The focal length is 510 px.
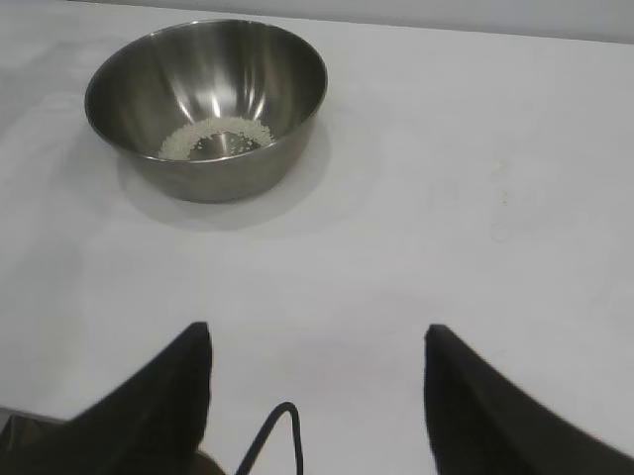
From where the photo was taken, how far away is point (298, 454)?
317 mm

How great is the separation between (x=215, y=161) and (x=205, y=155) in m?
0.110

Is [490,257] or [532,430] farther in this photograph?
[490,257]

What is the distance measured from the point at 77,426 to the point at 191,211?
388 millimetres

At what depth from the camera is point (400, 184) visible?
1.538ft

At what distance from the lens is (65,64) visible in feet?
2.036

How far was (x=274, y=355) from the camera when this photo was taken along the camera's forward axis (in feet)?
1.183

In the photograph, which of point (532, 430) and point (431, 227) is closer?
point (532, 430)

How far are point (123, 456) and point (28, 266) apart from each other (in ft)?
1.340

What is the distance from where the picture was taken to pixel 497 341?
36.2 cm

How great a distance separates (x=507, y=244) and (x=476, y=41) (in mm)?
325

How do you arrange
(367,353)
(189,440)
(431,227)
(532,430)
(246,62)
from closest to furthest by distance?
1. (532,430)
2. (189,440)
3. (367,353)
4. (431,227)
5. (246,62)

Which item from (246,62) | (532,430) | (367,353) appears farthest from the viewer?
(246,62)

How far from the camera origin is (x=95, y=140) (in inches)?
20.67

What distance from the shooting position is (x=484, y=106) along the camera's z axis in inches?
21.29

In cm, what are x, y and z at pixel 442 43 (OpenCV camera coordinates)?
(15.0, -22.6, 63.0)

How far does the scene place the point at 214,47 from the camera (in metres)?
0.522

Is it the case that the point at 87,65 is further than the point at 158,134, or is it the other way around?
the point at 87,65

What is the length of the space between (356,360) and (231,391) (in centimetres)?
8.8

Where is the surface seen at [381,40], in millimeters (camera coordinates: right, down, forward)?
(77, -234, 640)

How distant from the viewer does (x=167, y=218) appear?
0.450 metres

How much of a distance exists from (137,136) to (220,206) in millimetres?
112

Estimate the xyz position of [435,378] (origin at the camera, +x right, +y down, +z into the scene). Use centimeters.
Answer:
(2.5, 3.3, 11.0)
